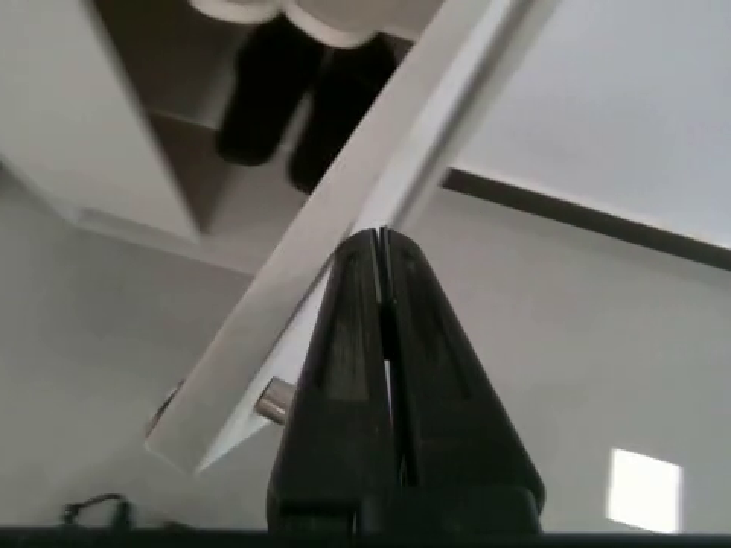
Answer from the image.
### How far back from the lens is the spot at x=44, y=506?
Around 80.0 cm.

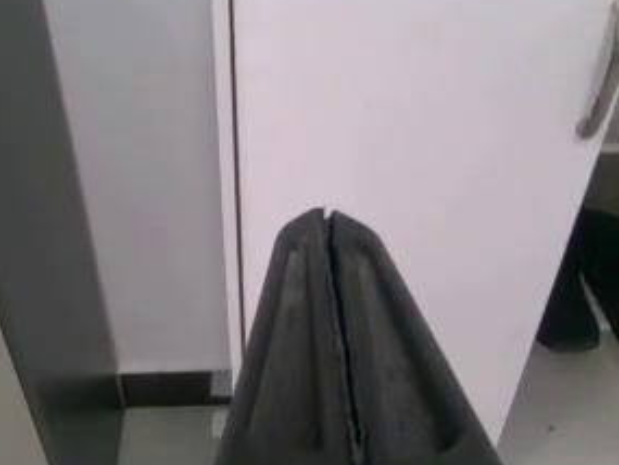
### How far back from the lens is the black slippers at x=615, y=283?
Around 76.9 cm.

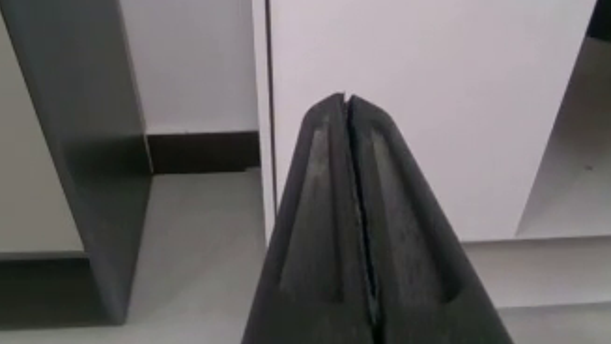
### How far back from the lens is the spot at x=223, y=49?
Around 79.5 cm.

